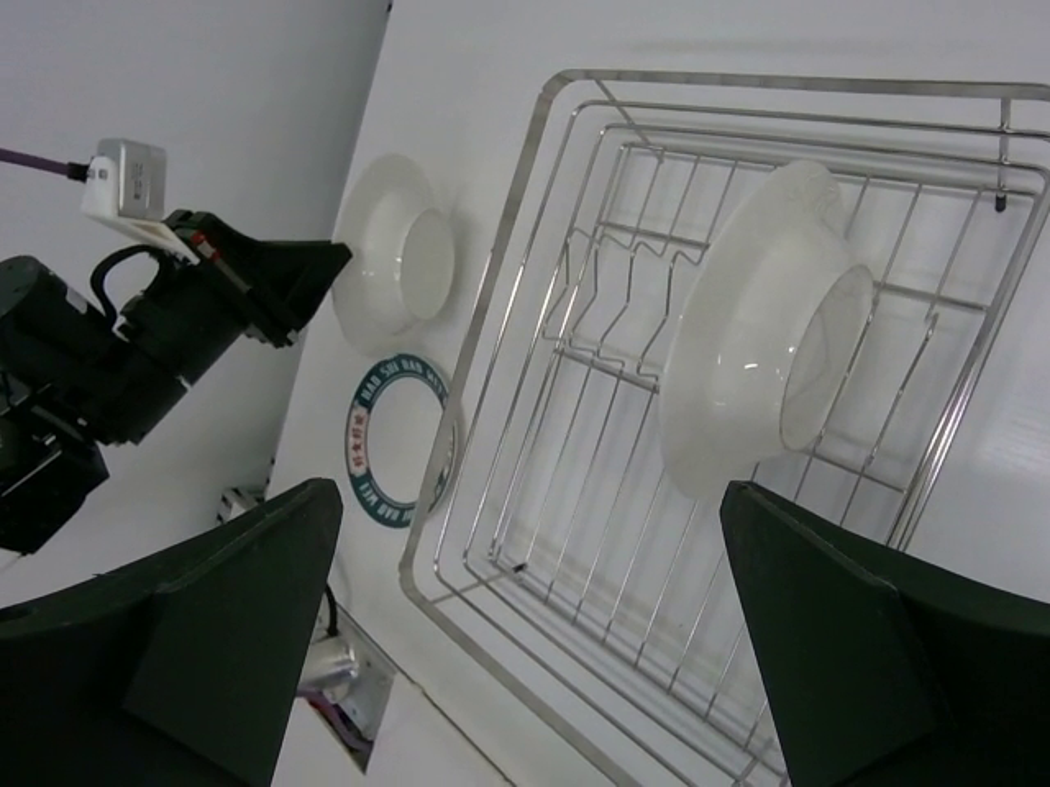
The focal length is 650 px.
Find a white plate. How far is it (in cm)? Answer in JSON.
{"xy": [778, 304], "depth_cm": 28.7}
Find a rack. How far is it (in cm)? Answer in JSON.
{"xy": [566, 564], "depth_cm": 53.3}
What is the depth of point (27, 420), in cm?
36.1
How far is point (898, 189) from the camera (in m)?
0.398
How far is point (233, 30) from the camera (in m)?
0.742
